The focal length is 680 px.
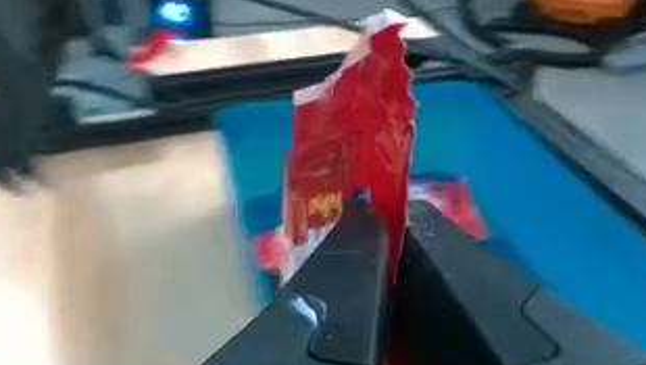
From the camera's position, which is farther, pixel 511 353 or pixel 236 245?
pixel 236 245

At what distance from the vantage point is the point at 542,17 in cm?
284.1

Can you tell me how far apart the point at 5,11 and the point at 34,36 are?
0.011m

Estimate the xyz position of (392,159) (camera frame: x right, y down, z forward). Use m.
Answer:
(0.010, -0.004, 0.101)

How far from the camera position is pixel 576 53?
8.659ft

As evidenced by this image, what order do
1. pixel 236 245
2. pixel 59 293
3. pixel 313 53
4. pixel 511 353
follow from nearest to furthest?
pixel 511 353 → pixel 59 293 → pixel 236 245 → pixel 313 53

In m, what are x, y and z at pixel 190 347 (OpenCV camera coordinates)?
(-0.068, 0.084, 0.361)

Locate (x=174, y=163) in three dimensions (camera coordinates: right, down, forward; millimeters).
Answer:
(-110, -15, 506)

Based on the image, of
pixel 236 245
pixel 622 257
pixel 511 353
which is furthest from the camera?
pixel 236 245

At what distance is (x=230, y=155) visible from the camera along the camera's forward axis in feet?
1.452

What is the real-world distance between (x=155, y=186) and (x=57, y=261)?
90 millimetres

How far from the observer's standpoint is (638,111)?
90.28 inches

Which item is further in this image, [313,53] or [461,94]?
[313,53]

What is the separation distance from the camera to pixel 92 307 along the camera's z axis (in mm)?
382

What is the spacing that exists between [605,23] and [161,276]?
278.7cm

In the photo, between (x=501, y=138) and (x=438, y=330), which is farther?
(x=501, y=138)

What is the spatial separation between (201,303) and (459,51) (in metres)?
0.360

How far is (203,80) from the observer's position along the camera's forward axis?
22.89 inches

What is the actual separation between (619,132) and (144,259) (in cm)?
207.9

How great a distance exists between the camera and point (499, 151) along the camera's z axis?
0.449 m

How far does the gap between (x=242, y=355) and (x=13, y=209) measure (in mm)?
441

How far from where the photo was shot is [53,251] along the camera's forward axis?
0.420m

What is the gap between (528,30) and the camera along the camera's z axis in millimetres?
2800
